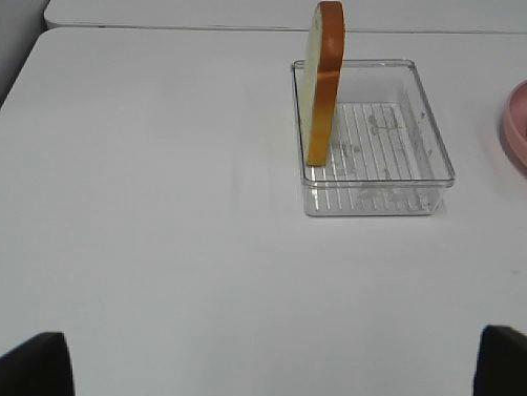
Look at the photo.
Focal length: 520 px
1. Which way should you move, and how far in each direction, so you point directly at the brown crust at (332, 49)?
Right 5.5 centimetres; up 5.8 centimetres
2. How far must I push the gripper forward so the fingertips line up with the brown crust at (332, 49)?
About 36.3 centimetres
